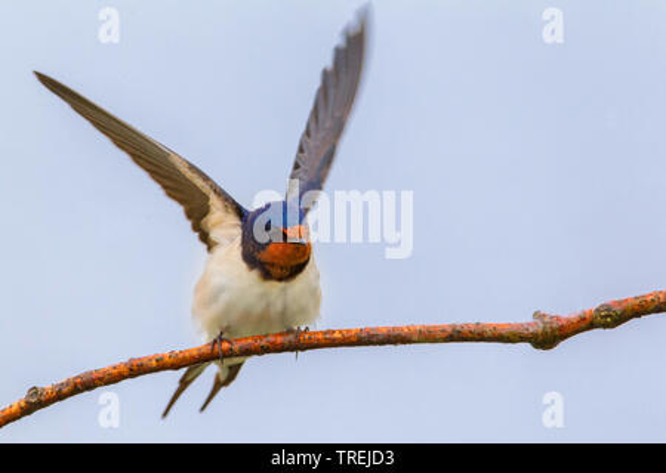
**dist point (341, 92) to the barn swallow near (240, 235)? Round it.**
About 9 centimeters

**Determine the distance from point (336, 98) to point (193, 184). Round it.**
About 9 centimeters

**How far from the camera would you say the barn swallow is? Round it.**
About 61 centimeters

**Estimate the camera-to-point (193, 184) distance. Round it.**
About 60 centimeters

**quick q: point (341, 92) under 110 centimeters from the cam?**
Yep

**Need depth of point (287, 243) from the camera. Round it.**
About 57 centimeters

